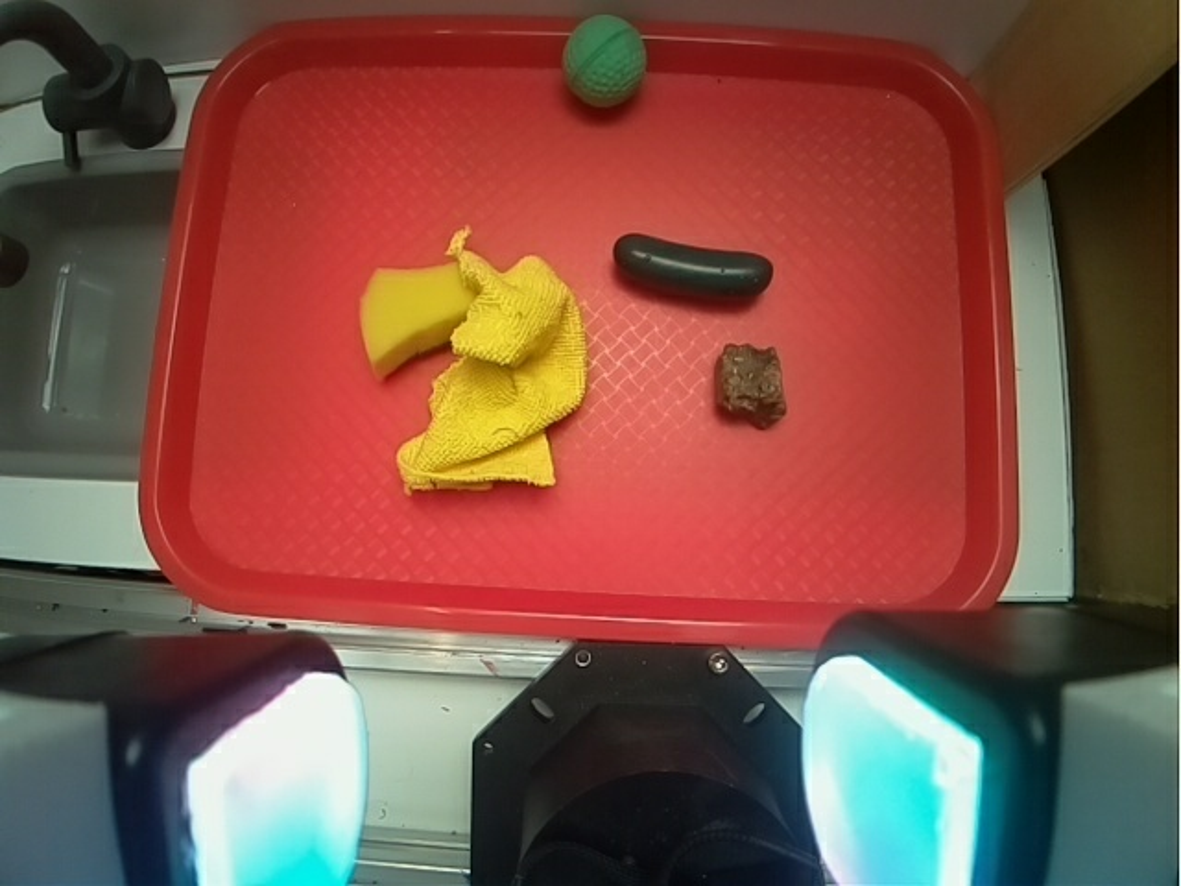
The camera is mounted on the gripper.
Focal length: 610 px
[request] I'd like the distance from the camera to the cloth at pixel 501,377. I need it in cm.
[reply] 26.1 centimetres
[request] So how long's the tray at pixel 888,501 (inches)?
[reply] 16.3 inches
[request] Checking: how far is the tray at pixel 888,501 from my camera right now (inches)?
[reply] 11.2 inches
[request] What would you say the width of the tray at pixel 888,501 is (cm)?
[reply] 25.8 centimetres
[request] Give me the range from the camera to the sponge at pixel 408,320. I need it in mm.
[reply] 280 millimetres
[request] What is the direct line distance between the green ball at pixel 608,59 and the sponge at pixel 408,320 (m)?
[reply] 0.154 metres
